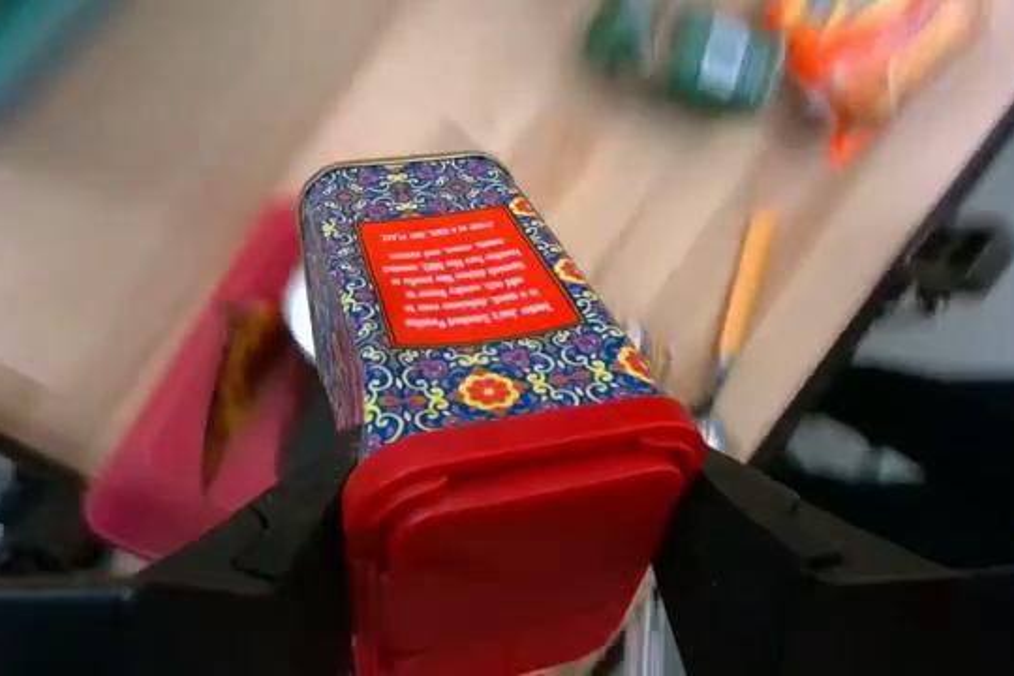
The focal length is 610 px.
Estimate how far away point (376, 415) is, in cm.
7.6
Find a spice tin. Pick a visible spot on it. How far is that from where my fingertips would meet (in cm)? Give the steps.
Where the fingertips would meet: at (501, 449), depth ~ 11.0 cm
Spice tin: at (534, 451), depth ~ 7.2 cm
Forward = object depth - fingertip depth = 7.2 - 11.0 = -3.8 cm
Right of the fingertips ~ 0.0 cm
Down from the fingertips ~ -0.6 cm
Distance = sqrt(forward**2 + right**2 + down**2) = sqrt((-3.8)**2 + 0.0**2 + (-0.6)**2) = 3.8 cm
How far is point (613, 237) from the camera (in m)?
0.38
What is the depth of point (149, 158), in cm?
31.3
